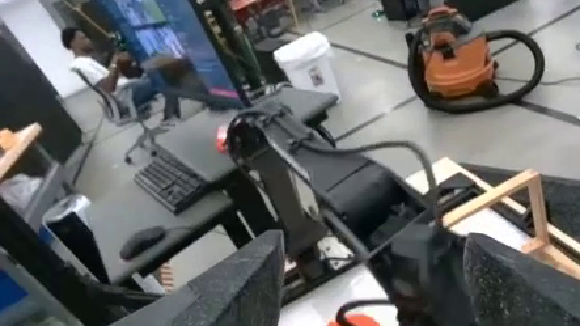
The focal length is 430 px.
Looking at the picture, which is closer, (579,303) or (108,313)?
(579,303)

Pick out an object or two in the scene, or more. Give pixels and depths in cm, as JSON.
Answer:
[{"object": "desk", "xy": [197, 144], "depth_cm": 155.1}]

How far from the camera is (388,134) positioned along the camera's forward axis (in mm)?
3327

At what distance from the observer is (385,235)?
1.223ft

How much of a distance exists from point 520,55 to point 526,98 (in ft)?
2.546

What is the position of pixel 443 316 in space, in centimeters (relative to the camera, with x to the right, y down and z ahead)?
(12.4, 12.4, 32.6)

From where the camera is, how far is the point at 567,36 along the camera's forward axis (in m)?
3.515

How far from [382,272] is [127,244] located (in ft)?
3.231

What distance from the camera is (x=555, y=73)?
304.8 centimetres

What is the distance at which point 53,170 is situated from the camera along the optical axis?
3069 mm

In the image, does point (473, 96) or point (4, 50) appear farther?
point (4, 50)

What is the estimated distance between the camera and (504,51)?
11.952 feet

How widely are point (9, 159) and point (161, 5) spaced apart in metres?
2.248

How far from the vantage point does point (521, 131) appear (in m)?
2.598

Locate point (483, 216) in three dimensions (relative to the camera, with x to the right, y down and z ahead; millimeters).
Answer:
(396, 109, 824)

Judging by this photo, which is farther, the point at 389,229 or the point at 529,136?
the point at 529,136

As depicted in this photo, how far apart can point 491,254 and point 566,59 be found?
3871 millimetres

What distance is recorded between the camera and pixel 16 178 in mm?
2926
